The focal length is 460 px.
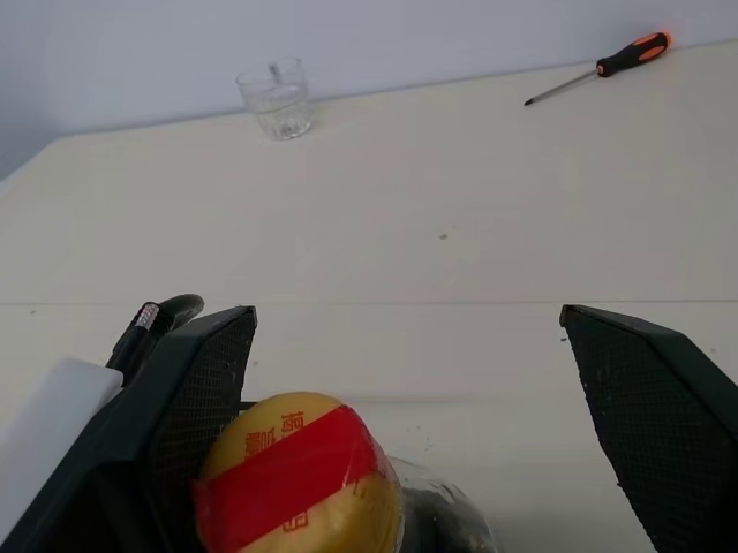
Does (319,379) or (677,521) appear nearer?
(677,521)

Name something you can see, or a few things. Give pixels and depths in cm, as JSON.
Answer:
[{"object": "yellow cap", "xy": [298, 471], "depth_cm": 6.8}]

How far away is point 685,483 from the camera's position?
6.5 cm

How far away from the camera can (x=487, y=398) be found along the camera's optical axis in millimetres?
244

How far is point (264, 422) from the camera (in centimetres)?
7.2

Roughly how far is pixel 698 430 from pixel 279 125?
1.711 feet

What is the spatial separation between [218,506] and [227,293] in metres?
0.31

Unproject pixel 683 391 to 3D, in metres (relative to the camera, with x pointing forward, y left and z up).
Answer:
(0.065, -0.046, -0.017)

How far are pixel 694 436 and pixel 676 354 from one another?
0.01m

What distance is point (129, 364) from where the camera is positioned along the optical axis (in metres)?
0.10

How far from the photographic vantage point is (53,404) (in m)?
0.08

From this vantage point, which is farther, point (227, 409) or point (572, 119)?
point (572, 119)

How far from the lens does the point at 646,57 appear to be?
461mm

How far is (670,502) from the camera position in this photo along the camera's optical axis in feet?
0.22

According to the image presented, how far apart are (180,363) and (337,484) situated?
0.096 ft

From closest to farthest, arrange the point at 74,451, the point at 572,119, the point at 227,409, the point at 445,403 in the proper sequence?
the point at 74,451 < the point at 227,409 < the point at 445,403 < the point at 572,119

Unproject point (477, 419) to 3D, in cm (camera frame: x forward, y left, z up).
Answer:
(23.5, -6.0, -7.5)

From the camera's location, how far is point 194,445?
0.07m
